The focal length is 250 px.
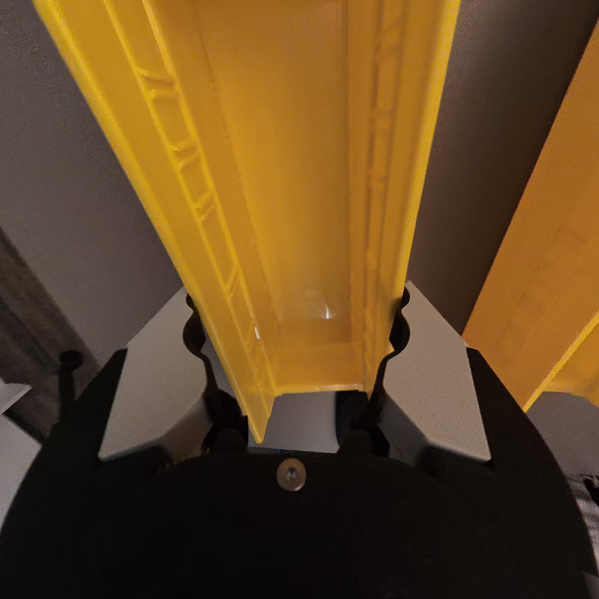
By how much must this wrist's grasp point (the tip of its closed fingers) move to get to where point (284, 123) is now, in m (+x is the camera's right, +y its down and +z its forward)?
(-0.009, -0.099, 0.009)

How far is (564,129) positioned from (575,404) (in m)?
0.325

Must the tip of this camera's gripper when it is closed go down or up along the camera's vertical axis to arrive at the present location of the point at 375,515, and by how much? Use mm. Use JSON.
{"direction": "down", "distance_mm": 53}

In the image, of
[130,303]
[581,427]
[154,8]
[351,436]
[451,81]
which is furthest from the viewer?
[581,427]

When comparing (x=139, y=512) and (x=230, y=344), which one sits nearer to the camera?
(x=139, y=512)

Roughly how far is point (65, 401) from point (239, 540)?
5.798ft

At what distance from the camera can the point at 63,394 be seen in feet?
4.289

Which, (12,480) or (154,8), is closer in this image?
(154,8)

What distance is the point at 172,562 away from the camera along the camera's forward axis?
0.040 metres

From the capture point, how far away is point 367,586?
0.038 m

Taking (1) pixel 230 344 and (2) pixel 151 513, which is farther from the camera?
(1) pixel 230 344

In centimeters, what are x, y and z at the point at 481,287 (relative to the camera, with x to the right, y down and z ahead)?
(16.5, -1.1, 22.8)

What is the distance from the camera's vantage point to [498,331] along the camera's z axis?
0.636 feet

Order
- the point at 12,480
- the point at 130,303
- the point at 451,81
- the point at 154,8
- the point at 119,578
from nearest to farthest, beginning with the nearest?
the point at 119,578 → the point at 154,8 → the point at 451,81 → the point at 130,303 → the point at 12,480

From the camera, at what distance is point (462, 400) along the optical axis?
0.068 metres

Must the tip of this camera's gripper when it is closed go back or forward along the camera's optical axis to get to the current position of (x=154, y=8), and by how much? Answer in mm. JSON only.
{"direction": "back", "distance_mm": 54}

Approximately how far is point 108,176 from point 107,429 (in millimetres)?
223

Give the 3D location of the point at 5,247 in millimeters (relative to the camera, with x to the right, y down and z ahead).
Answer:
(-1339, -238, 1144)

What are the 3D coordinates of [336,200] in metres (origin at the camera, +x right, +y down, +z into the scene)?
(0.027, -0.074, 0.187)

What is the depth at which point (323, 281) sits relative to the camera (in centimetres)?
22.6

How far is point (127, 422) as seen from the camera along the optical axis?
0.208 feet

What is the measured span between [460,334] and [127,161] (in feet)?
0.973

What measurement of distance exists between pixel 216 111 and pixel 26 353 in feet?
7.356

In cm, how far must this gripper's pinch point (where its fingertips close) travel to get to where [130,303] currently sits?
22.8

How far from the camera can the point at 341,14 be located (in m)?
0.133

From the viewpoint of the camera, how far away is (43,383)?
5.733 feet

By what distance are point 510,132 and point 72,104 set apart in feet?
0.990
